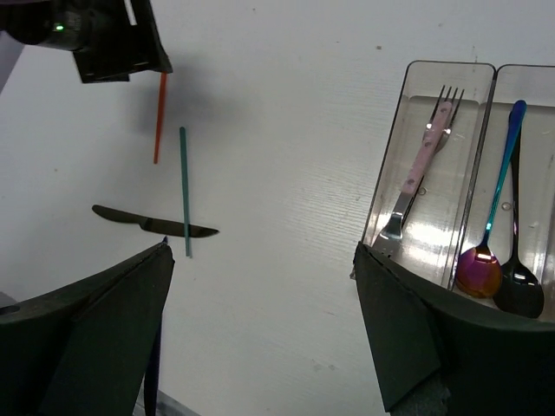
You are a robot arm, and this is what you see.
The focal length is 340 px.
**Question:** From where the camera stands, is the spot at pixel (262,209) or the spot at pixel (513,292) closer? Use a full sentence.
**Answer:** Weighing the spot at pixel (262,209) against the spot at pixel (513,292) for camera distance, the nearer is the spot at pixel (513,292).

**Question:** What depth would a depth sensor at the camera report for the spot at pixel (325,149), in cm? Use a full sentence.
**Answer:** Seen from the camera, the spot at pixel (325,149) lies at a depth of 41 cm.

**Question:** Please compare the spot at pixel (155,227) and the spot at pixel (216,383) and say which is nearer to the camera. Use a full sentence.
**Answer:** Out of the spot at pixel (155,227) and the spot at pixel (216,383), closest to the camera is the spot at pixel (216,383).

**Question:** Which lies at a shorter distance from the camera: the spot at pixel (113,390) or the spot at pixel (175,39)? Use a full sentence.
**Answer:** Of the spot at pixel (113,390) and the spot at pixel (175,39), the camera is closer to the spot at pixel (113,390).

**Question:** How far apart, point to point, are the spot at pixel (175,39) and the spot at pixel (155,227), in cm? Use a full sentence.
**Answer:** The real-world distance between the spot at pixel (175,39) and the spot at pixel (155,227) is approximately 31 cm.

